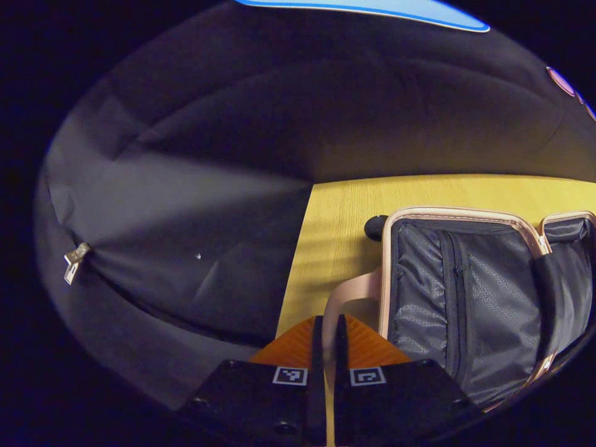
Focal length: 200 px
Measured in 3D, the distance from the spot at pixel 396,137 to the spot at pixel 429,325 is 26.6 cm.
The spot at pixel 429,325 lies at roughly 13.6 cm from the camera.
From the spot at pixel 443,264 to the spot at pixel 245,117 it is 29.8 cm.
